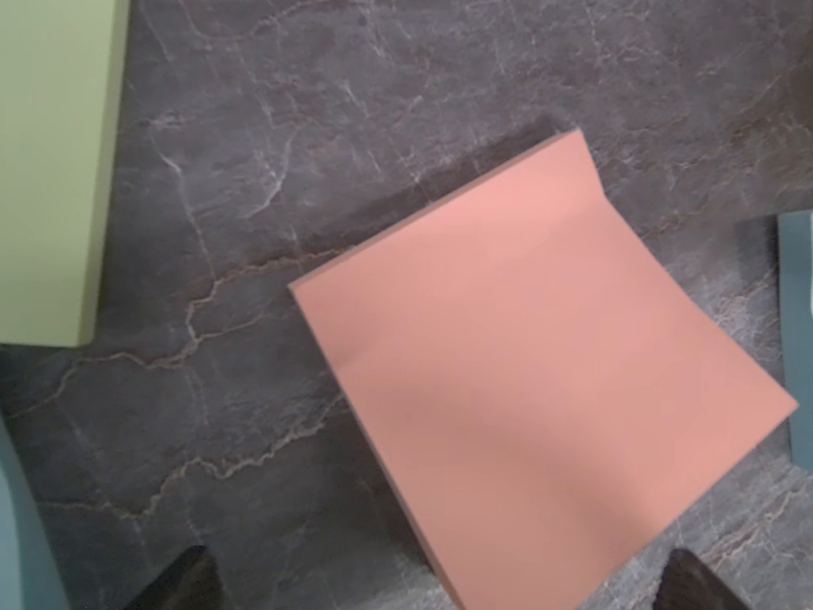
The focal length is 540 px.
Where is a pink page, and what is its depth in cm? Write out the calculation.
Pixel: (555, 400)
Opposite edges: (391, 483), (662, 268)
Apparent size = √((662 − 391)² + (483 − 268)²) = 346 px
Actual size ≈ 7.7 cm
Distance = focal length × actual size ÷ apparent size = 540 × 7.7 ÷ 346 = 12.0 cm
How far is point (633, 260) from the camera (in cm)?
12.8
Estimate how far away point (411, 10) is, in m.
0.125
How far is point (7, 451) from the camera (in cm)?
9.5
